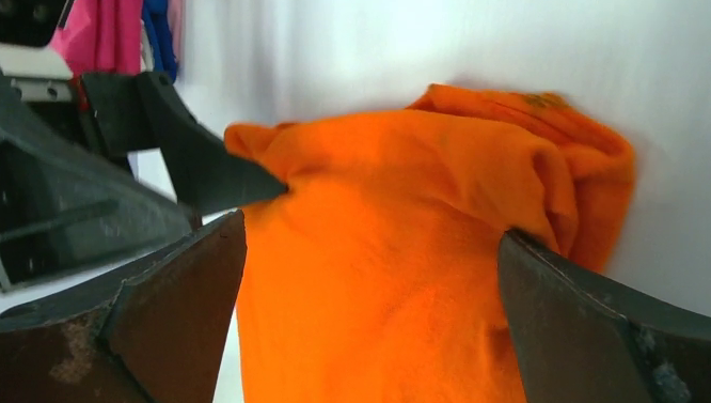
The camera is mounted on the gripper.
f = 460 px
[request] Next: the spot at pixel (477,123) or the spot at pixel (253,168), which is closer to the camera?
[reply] Should be the spot at pixel (477,123).
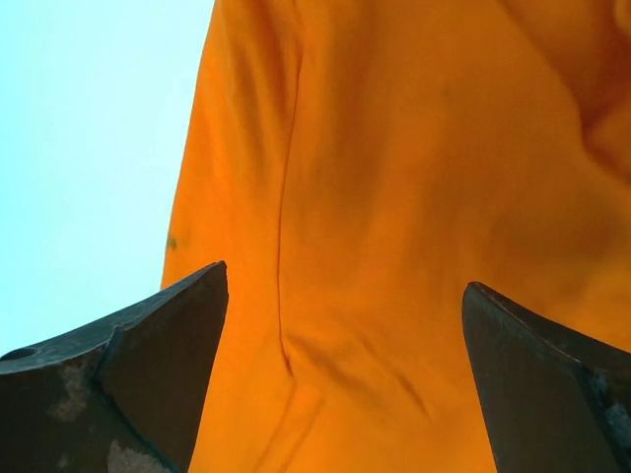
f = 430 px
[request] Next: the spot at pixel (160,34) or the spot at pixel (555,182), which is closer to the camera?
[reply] Should be the spot at pixel (555,182).
